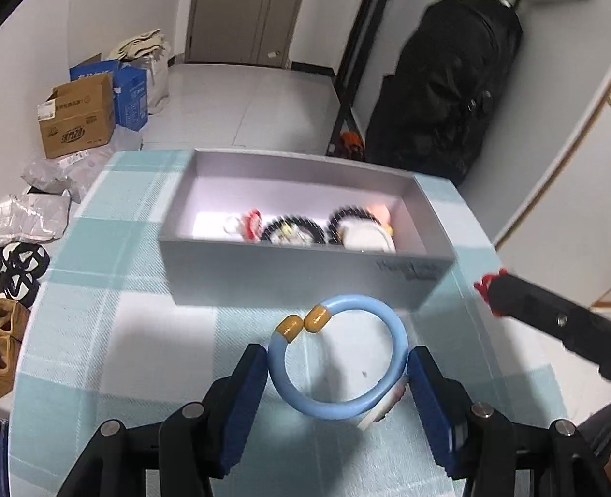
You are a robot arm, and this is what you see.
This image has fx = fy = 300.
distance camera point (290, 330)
About 12.1 centimeters.

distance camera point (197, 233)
About 23.2 centimeters.

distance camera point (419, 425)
About 15.4 centimeters.

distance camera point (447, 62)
About 37.5 centimeters.

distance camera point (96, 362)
About 14.4 centimeters.

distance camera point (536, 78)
About 32.5 centimeters.

